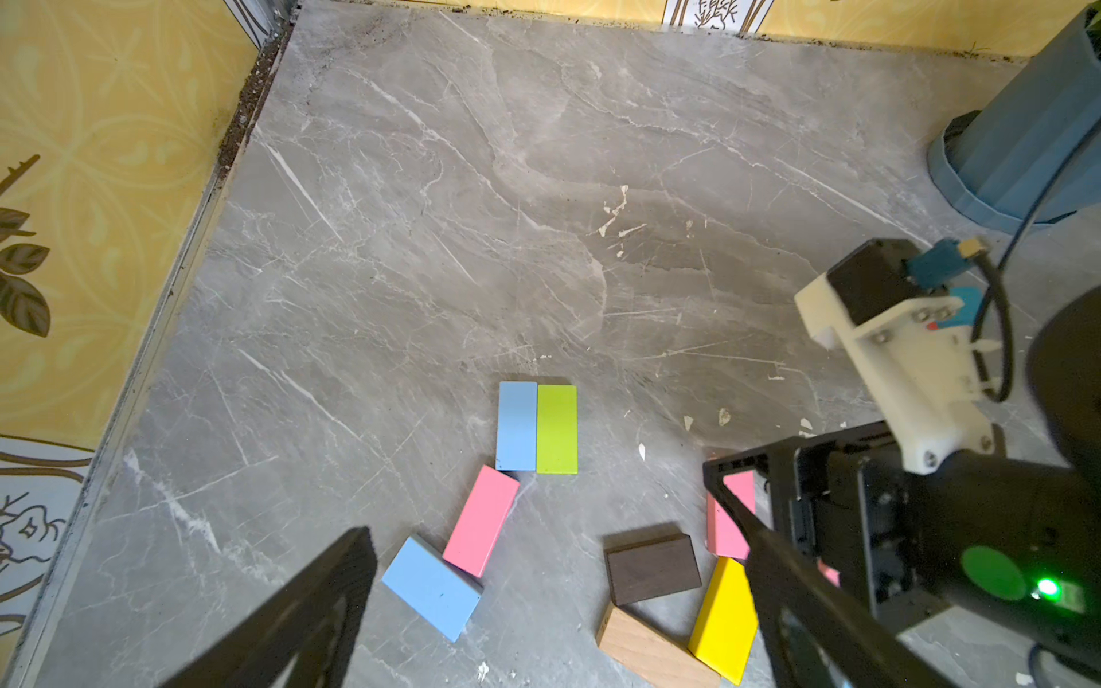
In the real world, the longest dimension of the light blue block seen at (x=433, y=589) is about 5.9 cm.
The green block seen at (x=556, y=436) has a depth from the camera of 28.2 cm.
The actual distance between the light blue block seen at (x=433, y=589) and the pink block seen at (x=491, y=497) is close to 6.1 cm.
